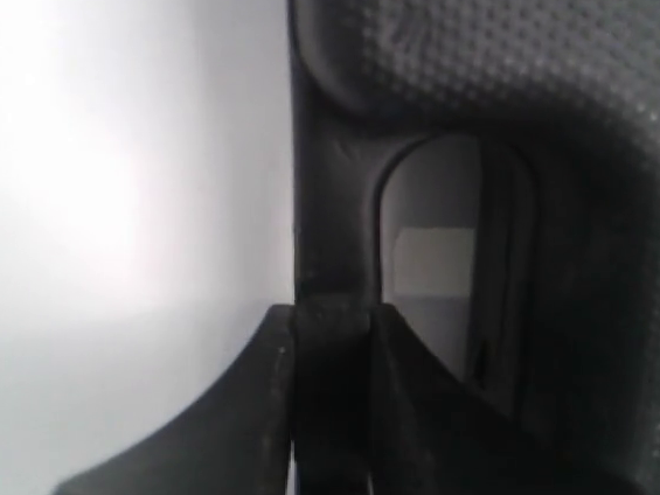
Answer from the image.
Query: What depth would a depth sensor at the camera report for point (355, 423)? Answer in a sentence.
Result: It's about 11.0 cm away.
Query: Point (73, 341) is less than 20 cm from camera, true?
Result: Yes.
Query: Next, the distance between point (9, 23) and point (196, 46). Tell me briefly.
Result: About 3.6 cm, straight-line.
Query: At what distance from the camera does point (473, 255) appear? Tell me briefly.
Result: Looks like 13.4 cm.
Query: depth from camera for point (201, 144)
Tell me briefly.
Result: Depth: 12.2 cm.
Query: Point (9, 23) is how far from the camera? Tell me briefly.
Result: Looks like 11.2 cm.
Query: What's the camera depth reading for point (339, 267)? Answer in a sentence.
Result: That's 9.7 cm.
